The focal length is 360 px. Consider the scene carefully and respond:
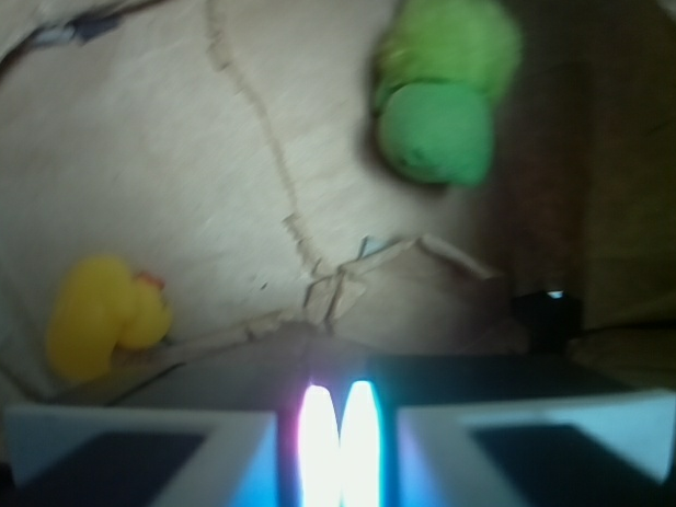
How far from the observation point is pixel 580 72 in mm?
118

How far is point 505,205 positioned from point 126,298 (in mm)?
139

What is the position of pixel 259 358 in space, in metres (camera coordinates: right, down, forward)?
(-0.027, 0.036, 0.123)

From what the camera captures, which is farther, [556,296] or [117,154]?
[556,296]

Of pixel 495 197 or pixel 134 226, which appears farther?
pixel 495 197

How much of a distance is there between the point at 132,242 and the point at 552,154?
0.150 metres

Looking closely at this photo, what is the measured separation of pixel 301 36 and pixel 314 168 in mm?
46

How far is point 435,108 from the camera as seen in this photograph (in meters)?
0.107

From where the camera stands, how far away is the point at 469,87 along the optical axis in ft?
0.361

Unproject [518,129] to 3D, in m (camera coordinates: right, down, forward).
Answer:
(0.069, -0.047, 0.138)

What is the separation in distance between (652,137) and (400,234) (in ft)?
0.268

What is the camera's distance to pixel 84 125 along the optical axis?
10.2 cm

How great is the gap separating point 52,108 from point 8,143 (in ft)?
0.054

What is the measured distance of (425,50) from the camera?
0.110 metres

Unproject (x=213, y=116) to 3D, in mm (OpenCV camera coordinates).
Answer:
(-40, -44, 115)

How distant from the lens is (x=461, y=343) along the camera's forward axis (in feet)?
0.480

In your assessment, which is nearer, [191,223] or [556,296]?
[191,223]

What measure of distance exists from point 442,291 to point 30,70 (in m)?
0.156

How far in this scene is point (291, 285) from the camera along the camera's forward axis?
0.415 feet

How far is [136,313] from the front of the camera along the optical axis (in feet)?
0.318

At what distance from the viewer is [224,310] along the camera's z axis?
0.119 meters
